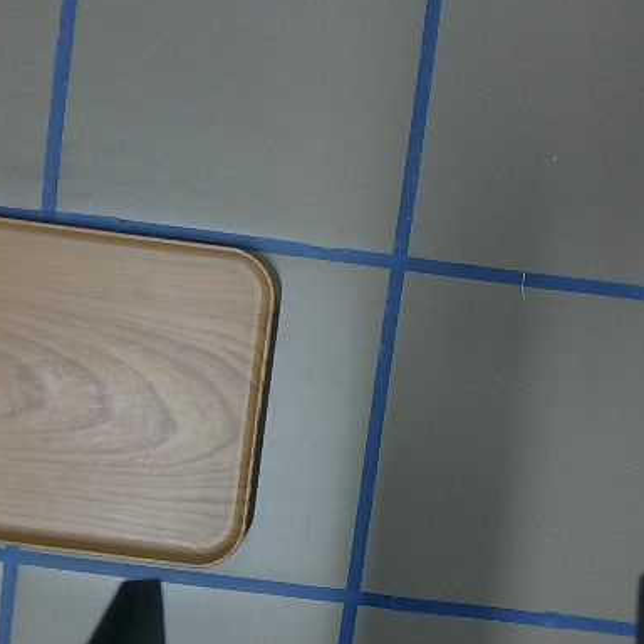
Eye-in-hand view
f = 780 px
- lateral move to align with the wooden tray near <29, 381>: 22.4 cm left
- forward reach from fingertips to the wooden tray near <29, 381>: 37.6 cm
